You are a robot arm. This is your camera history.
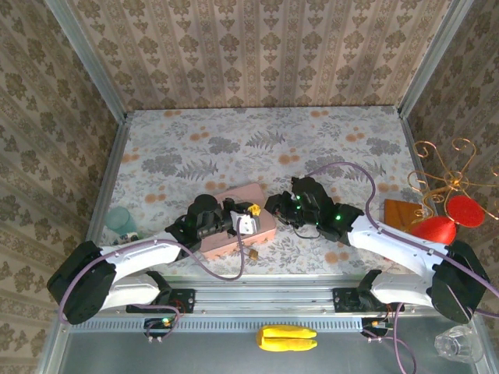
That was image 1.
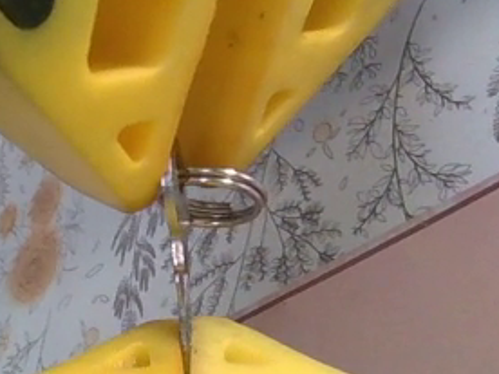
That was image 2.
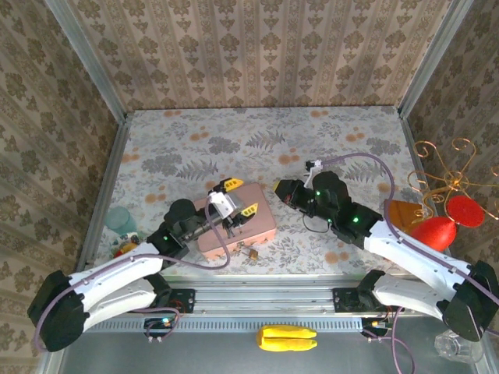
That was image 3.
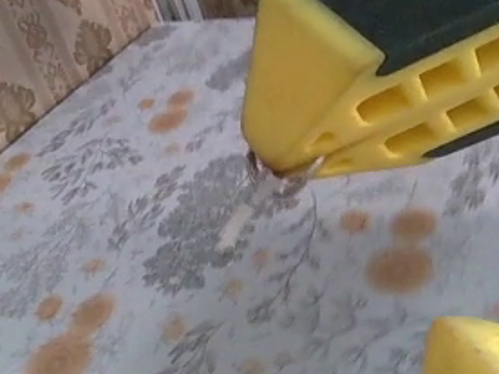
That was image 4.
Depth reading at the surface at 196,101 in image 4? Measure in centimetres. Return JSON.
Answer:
{"answer_cm": 69.0}
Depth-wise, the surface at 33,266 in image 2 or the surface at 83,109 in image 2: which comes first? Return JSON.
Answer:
{"answer": "surface at 83,109 in image 2"}
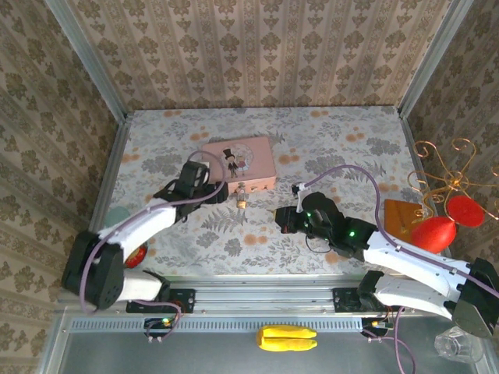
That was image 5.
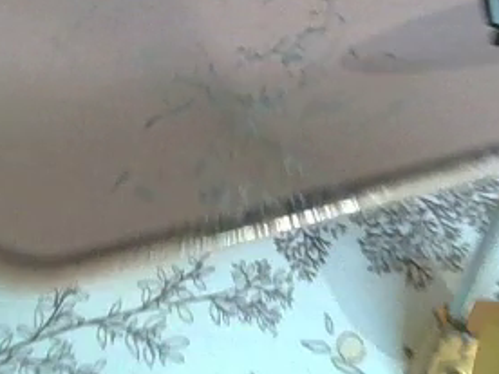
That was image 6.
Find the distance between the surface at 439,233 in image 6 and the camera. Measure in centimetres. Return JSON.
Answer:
{"answer_cm": 20.8}
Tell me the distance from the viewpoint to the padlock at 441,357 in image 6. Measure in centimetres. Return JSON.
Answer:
{"answer_cm": 18.6}
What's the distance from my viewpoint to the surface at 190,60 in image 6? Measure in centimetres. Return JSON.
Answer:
{"answer_cm": 10.5}
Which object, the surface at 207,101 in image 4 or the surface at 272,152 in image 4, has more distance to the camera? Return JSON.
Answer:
{"answer": "surface at 207,101 in image 4"}
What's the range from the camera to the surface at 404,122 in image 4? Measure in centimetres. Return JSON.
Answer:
{"answer_cm": 14.5}
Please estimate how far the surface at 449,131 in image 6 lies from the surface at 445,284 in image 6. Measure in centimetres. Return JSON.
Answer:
{"answer_cm": 10.1}
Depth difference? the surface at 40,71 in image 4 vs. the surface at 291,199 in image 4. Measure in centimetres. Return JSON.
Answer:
{"answer_cm": 23.7}
